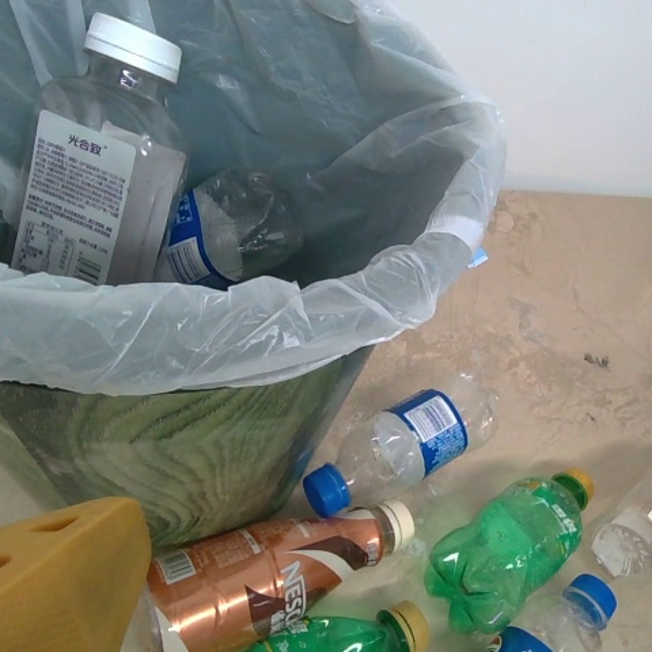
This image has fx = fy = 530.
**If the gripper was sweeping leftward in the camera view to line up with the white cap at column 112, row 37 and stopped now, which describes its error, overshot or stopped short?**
stopped short

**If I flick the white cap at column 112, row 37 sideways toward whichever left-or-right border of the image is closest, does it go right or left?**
left

